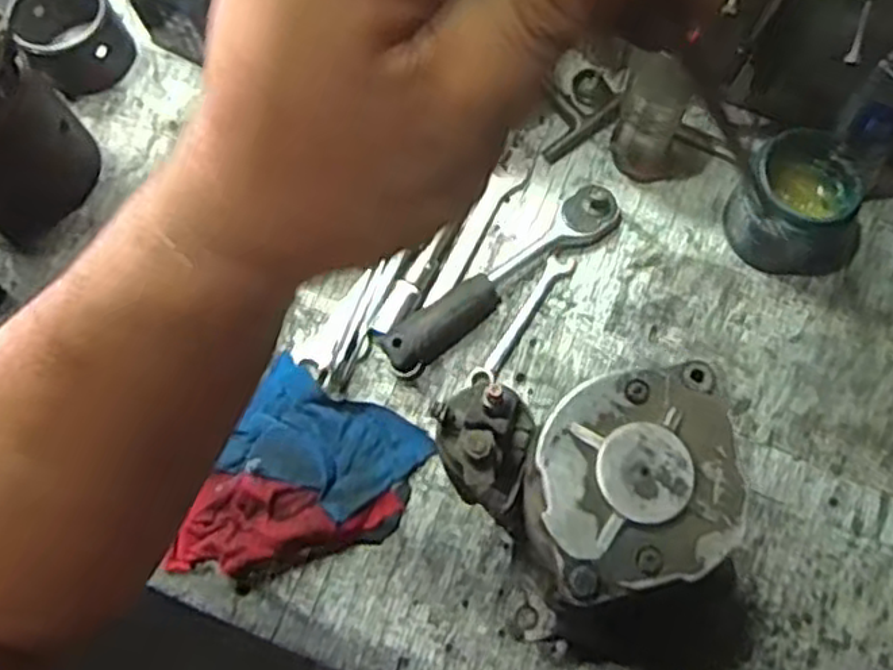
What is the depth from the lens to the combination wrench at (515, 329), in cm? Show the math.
Edge pixels: (566, 256), (480, 383)
Actual span parallel to the image plane ≈ 13.2 cm
Span in the image = √((566 - 480)² + (383 - 256)²) = 153 px
Focal length ≈ 820 px
Distance = focal length · actual span / span in the image = 820 · 13.2 / 153 = 70.7 cm
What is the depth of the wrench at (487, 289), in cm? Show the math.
Edge pixels: (389, 363), (614, 197)
Actual span parallel to the image plane ≈ 24.0 cm
Span in the image = √((614 - 389)² + (363 - 197)²) = 280 px
Distance = focal length · actual span / span in the image = 820 · 24.0 / 280 = 70.3 cm
